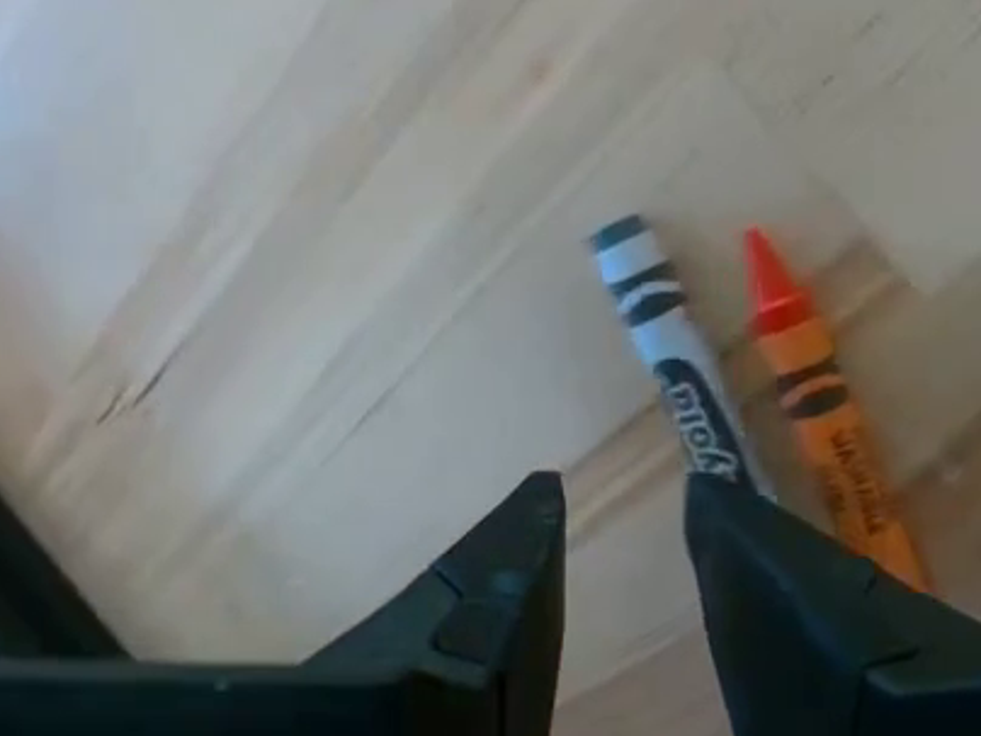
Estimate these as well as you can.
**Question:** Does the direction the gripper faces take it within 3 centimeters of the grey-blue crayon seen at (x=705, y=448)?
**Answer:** Yes.

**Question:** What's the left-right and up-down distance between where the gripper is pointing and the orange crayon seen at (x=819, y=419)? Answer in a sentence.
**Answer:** The move is 2.3 centimeters to the right and 1.5 centimeters up.

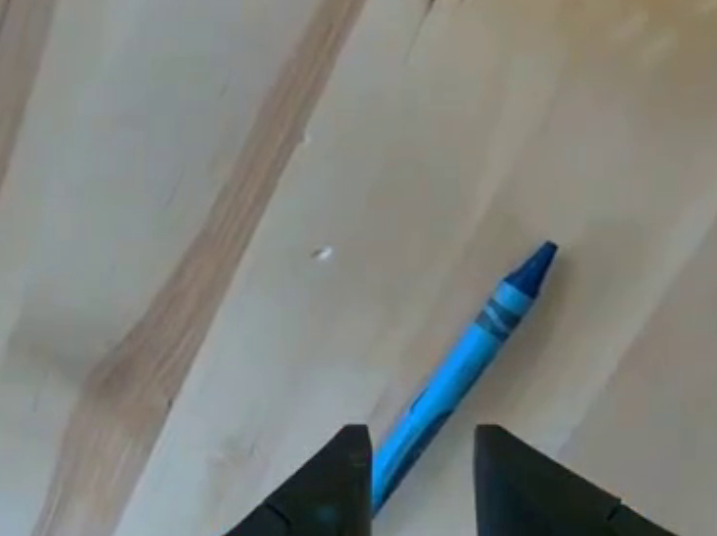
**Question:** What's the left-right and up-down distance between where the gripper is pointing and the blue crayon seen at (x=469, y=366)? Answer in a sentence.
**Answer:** The move is 1.2 centimeters to the right and 0.2 centimeters up.

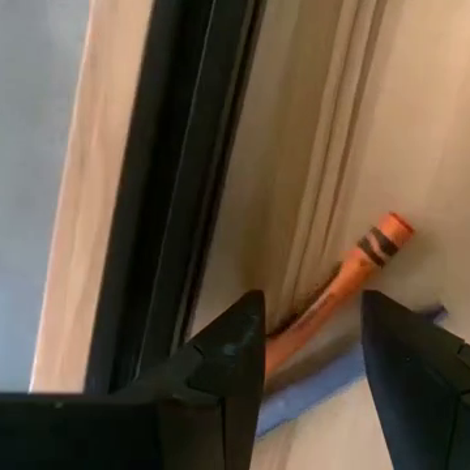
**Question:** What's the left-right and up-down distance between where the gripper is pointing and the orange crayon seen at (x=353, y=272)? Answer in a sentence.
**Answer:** The move is 0.9 centimeters to the right and 1.0 centimeters up.

